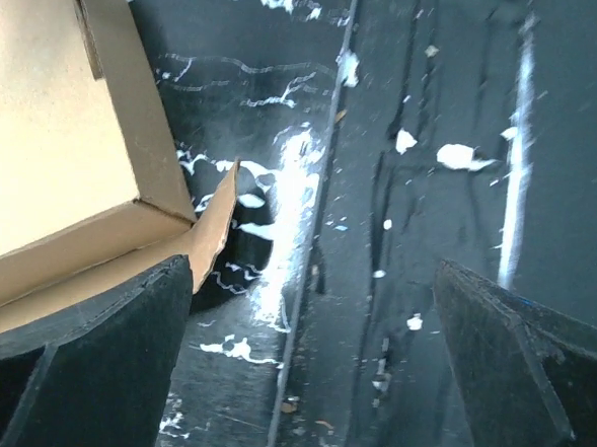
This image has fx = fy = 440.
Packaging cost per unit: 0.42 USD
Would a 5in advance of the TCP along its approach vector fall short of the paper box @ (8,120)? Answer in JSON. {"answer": false}
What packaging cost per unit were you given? The packaging cost per unit is 0.42 USD.
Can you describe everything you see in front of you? A brown cardboard box sits on the left, with a flap sticking out near its corner. It rests on a dark, glossy surface with white marble-like veins and bright reflections. The dark tips of my gripper show at the lower left and lower right.
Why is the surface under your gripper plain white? It isn't plain white; it is dark with white vein-like markings.
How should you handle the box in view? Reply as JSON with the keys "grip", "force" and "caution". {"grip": "close on a firm side wall or edge of the box", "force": "light to moderate, so the cardboard is not crushed", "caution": "avoid pulling on the loose flap, which may bend or tear"}
